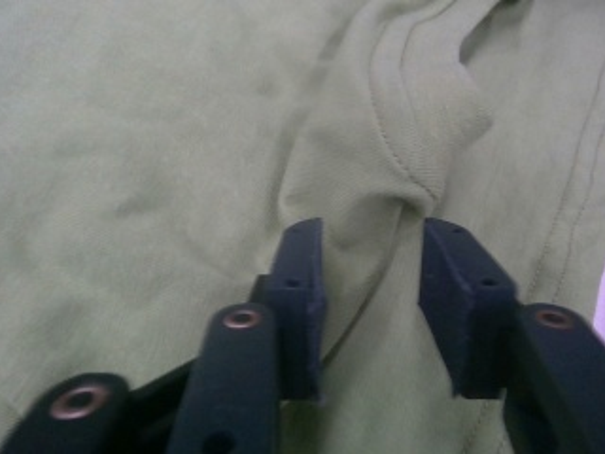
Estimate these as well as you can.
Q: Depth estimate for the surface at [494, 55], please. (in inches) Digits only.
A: 6.9
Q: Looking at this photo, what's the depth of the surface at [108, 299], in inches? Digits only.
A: 4.2
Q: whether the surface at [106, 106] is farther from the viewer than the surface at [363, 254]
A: Yes.
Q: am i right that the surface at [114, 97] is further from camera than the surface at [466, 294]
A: Yes.
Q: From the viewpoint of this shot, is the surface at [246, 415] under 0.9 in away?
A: No.
